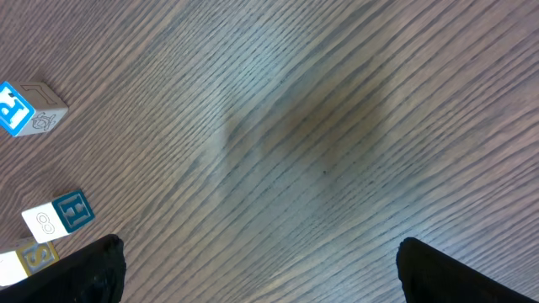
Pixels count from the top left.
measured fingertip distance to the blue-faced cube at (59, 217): 21.1 cm.
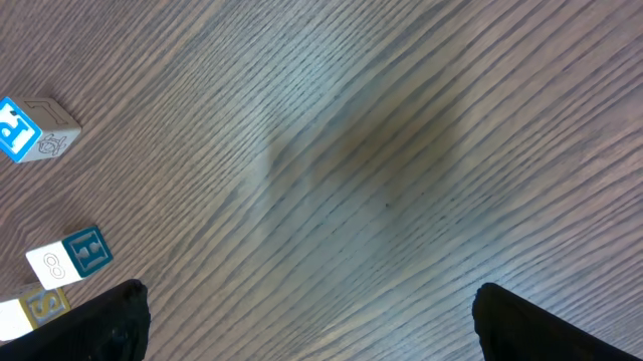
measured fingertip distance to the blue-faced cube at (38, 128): 21.7 cm.
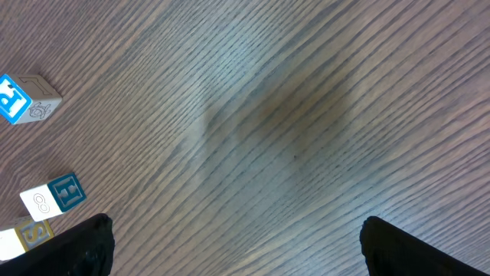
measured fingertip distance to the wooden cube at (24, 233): 26.2 cm.
